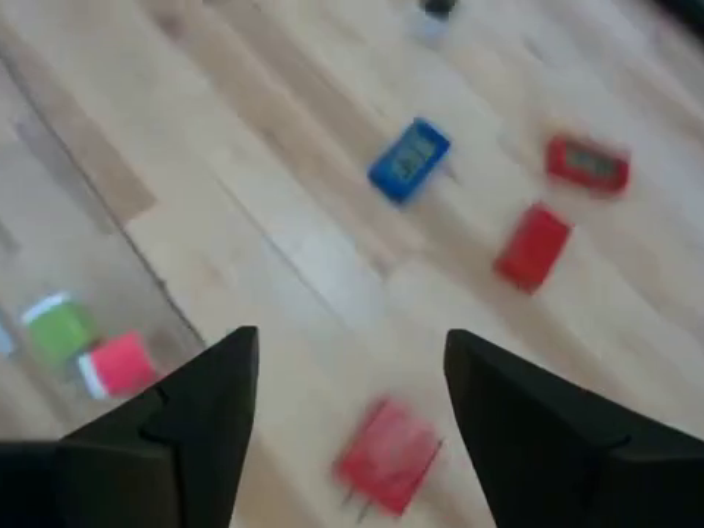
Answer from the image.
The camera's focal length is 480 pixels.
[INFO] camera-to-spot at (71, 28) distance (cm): 35
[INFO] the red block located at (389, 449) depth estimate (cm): 29
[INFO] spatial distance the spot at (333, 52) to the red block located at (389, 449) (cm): 31
